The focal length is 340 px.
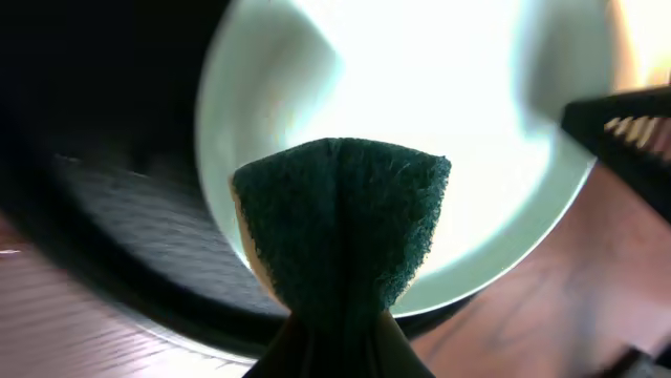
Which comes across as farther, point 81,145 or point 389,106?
point 389,106

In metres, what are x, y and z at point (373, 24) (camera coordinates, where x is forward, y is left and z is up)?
(0.154, -0.016, 0.075)

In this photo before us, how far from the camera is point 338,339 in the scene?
0.073 meters

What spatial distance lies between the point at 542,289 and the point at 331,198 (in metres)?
0.345

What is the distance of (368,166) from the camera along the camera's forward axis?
3.14 inches

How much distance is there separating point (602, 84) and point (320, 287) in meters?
0.176

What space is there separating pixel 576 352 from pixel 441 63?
433 mm

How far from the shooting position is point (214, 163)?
0.480ft

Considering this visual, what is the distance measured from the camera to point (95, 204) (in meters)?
0.126

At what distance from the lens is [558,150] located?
0.607ft

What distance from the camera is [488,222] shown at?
0.655 feet

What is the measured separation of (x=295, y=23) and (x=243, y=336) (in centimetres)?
14.7

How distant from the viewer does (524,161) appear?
191mm

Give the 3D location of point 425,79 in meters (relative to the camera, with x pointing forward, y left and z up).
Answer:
(0.169, -0.043, 0.055)

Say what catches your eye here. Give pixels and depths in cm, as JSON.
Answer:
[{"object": "sponge", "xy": [340, 227], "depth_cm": 7.8}]

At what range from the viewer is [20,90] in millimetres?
110

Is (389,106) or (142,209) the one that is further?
(389,106)

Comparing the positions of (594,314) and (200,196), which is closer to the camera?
(200,196)
